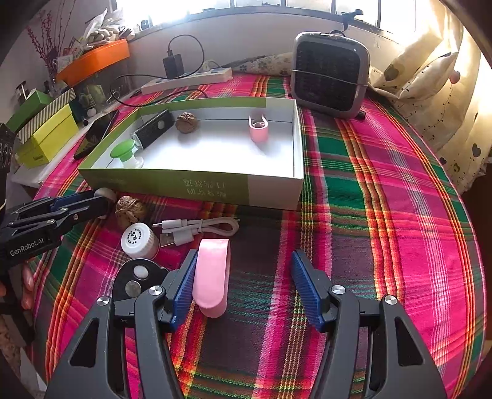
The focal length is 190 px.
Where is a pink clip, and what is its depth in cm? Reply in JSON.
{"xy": [258, 126], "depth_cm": 20.8}
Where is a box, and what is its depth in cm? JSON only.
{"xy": [216, 164], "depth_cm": 18.7}
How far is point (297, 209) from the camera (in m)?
0.148
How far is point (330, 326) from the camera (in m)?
0.060
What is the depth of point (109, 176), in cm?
15.3
